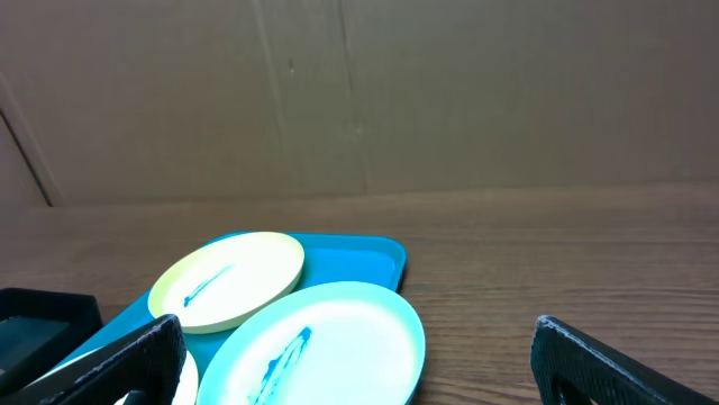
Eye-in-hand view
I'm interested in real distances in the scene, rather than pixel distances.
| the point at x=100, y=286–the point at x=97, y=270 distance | 0.058 m. |
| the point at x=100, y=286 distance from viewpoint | 0.503 m. |
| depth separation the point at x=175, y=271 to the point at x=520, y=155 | 0.093 m. |
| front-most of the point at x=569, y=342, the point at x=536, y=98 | The point at x=569, y=342. |
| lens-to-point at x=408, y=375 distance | 0.284 m. |
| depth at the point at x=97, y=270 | 0.546 m. |
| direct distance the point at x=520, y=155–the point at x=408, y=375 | 0.403 m. |
